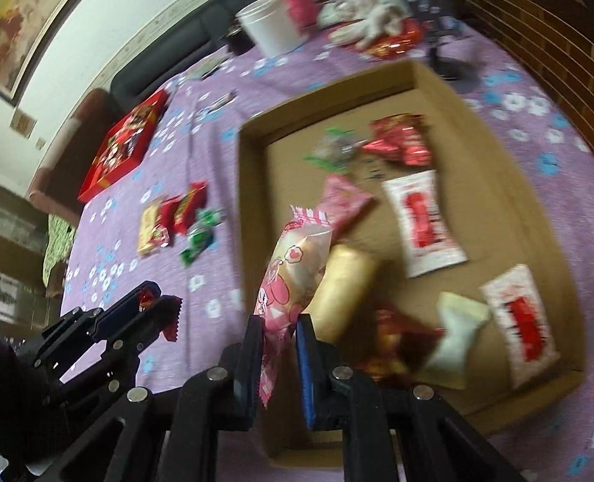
distance from camera to point (x=406, y=62)? Round it. Tell me briefly. It's about 0.21 m away.
Point (x=228, y=363) vs point (x=483, y=212): is the first one nearer the camera? Return a boolean. true
is point (x=169, y=357) more distant from the lens than point (x=431, y=395)
Return a boolean. true
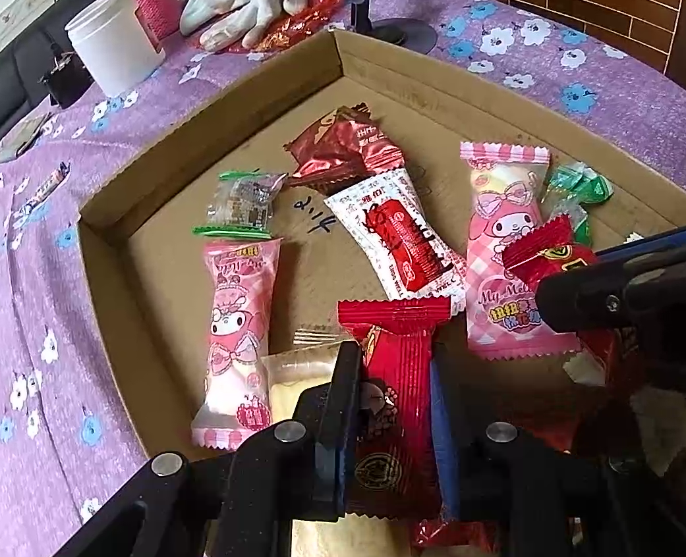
distance from camera to point (x=396, y=153)? Round it. Tell me briefly. It's about 0.17 m away.
Point (x=581, y=493) vs point (x=211, y=450): is the first one nearer the camera? Return a boolean. true
is point (x=153, y=205) more distant from the lens than point (x=182, y=529)
Return a boolean. true
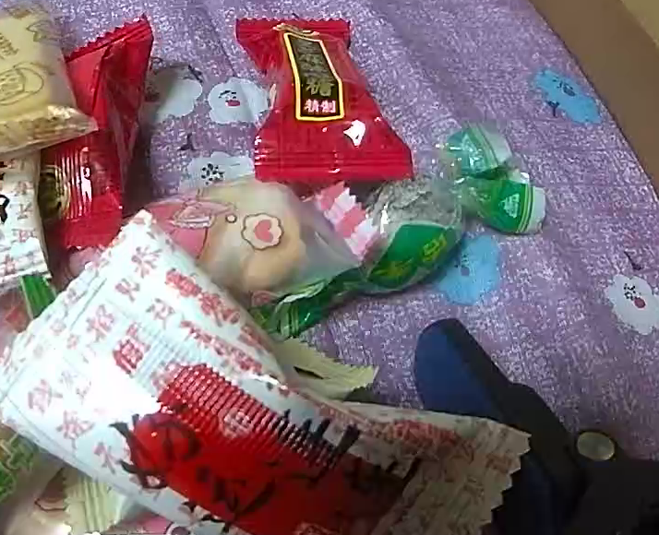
distance from camera to point (x=361, y=162)? Round it. Tell me briefly. It's about 0.12 m away.
Point (x=641, y=366) vs point (x=267, y=365): is the first one nearer the camera? Return a boolean. false
is point (x=359, y=319) more distant from the lens than point (x=244, y=124)
Return a boolean. false
